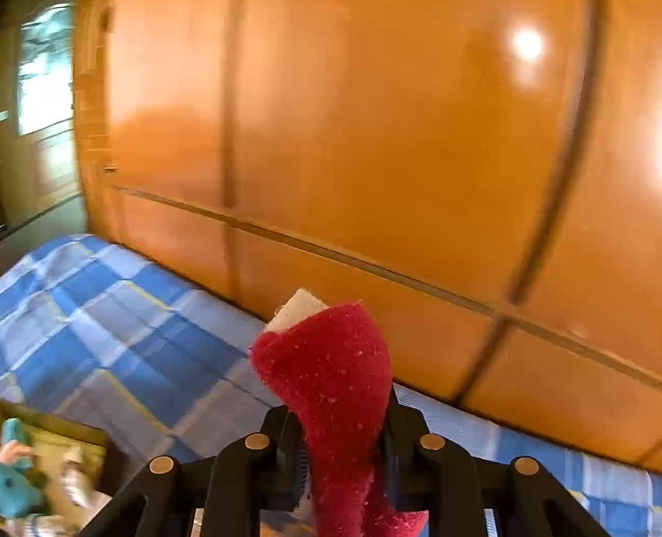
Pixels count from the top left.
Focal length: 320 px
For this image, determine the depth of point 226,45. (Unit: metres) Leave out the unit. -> 0.307
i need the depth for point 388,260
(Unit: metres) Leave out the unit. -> 0.341
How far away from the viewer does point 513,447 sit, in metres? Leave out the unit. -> 0.313
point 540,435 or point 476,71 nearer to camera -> point 476,71
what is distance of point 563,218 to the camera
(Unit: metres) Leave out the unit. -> 0.229
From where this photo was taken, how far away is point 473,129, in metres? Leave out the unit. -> 0.239
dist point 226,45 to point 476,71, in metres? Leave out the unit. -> 0.288
